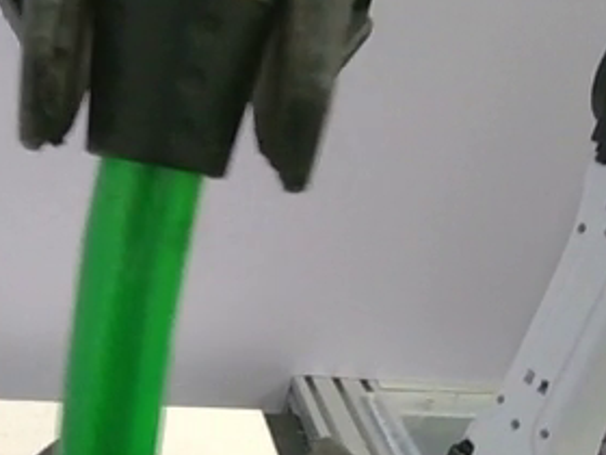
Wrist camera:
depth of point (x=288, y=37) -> Around 92 mm
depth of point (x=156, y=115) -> Around 89 mm
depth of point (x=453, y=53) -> Around 747 mm
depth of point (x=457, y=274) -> Around 843 mm
